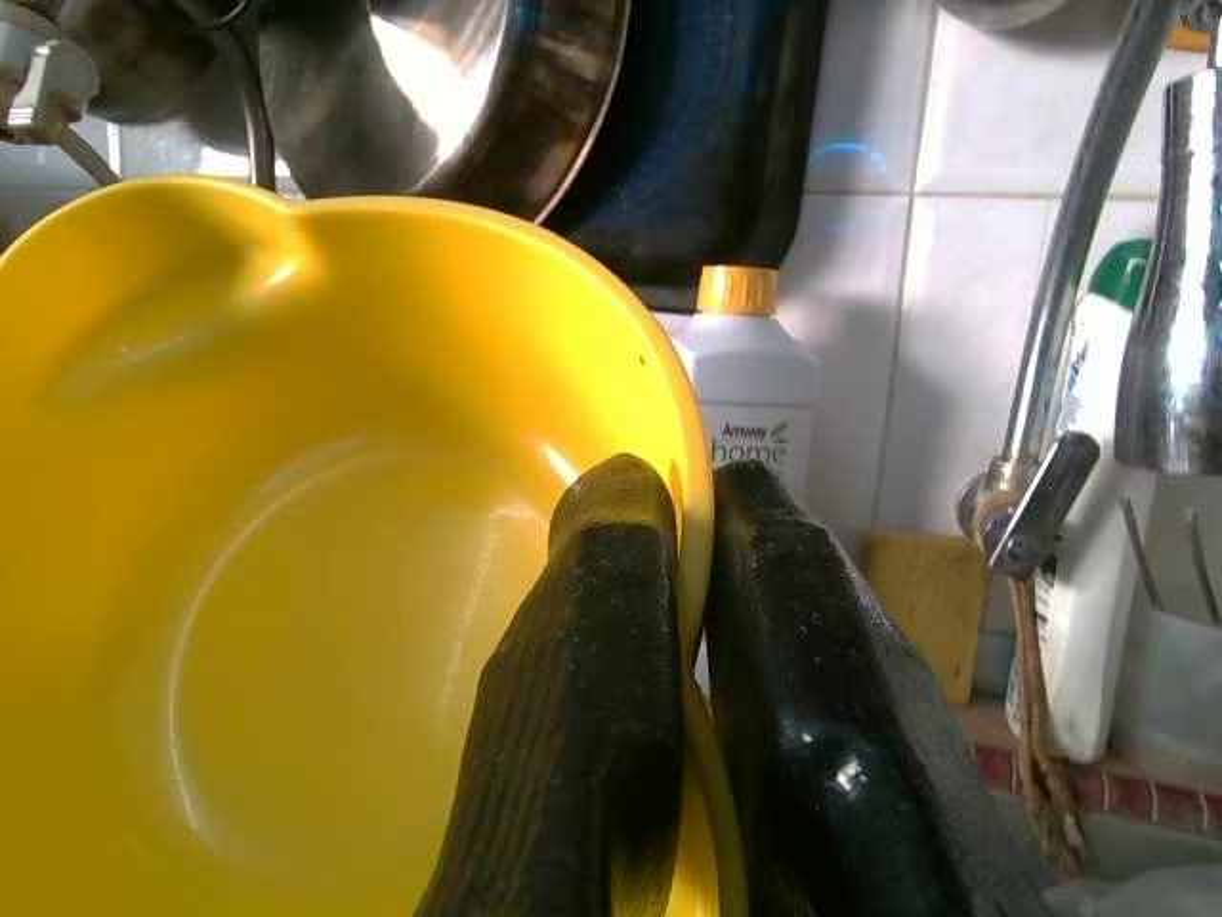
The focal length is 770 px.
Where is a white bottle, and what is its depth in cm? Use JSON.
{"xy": [1089, 577], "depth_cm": 35.4}
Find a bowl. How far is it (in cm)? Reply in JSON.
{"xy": [298, 428], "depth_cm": 15.2}
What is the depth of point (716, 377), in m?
0.365
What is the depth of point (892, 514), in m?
0.439
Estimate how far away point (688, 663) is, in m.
0.076
